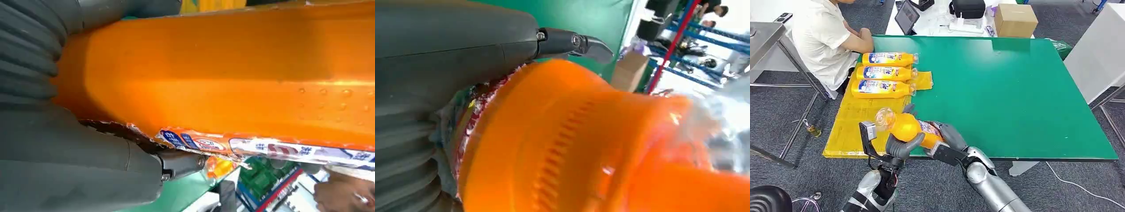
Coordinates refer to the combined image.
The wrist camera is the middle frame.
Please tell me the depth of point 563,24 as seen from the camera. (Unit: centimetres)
44.4 cm or so.
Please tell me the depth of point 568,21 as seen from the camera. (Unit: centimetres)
44.9 cm or so.
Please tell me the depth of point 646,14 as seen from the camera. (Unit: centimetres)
81.7 cm or so.
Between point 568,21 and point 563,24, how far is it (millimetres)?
It comes to 16 mm.
